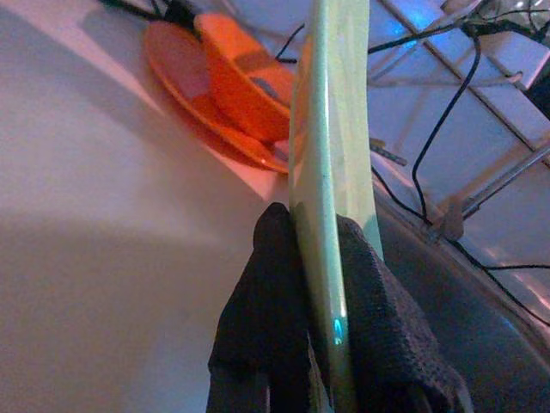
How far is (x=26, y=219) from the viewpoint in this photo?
0.146m

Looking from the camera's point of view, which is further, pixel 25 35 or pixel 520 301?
pixel 520 301

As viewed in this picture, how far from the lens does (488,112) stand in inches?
19.40

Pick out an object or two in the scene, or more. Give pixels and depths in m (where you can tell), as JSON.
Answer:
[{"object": "orange plate", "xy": [185, 82]}, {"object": "orange bowl", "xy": [241, 77], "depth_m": 0.282}]

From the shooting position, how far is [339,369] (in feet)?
0.194

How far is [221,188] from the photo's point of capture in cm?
25.7

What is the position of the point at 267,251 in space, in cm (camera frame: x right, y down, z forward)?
(-0.2, 0.9, 7.2)

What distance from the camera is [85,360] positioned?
0.415 ft

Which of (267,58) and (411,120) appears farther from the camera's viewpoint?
(411,120)

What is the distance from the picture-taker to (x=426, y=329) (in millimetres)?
62

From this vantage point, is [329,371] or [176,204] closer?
[329,371]

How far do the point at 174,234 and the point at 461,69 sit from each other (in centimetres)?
46.0

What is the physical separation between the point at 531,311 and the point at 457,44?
0.498 metres

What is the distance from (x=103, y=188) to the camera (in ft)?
0.611

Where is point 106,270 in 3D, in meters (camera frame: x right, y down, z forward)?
(-0.077, 0.027, 0.154)

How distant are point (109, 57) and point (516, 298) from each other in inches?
29.44

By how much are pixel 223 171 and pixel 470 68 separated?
0.392 meters

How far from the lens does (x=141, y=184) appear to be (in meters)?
0.207
